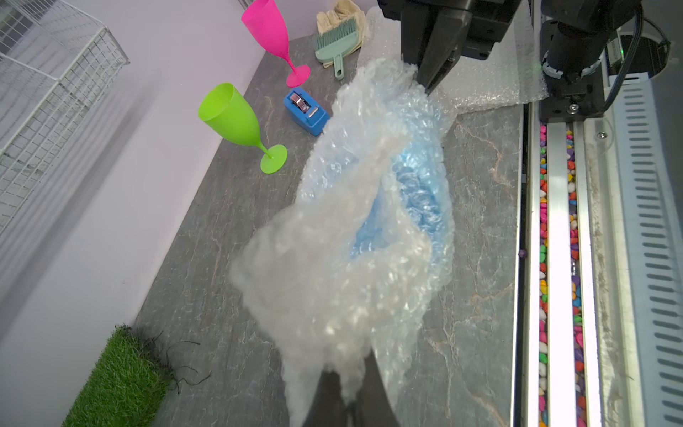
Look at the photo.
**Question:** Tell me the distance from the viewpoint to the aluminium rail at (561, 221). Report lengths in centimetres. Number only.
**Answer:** 30.2

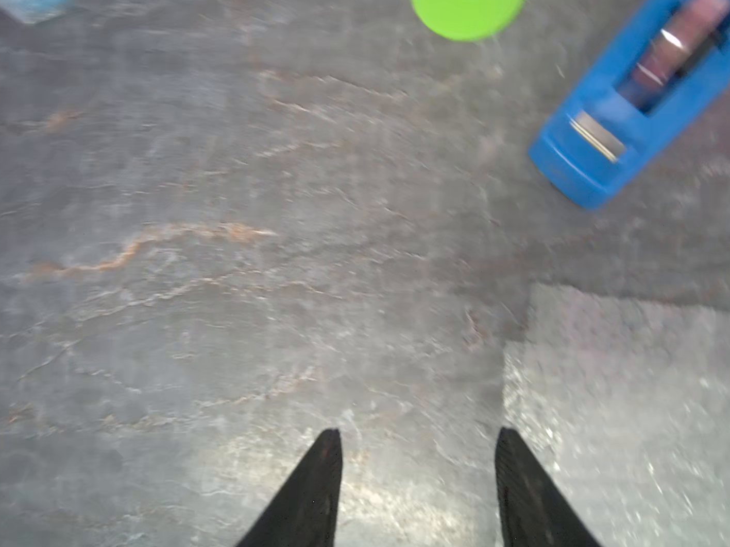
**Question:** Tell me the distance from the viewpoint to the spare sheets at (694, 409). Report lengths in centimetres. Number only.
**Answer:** 15.8

